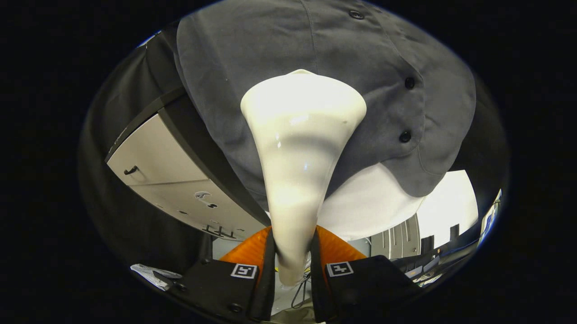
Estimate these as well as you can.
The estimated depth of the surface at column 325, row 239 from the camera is 4.0 in.
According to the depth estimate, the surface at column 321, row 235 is 4.3 in from the camera.
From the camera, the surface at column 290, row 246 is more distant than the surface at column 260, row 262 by 1.1 in.
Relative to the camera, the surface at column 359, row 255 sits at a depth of 2.7 in.
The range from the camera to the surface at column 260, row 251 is 3.4 in.
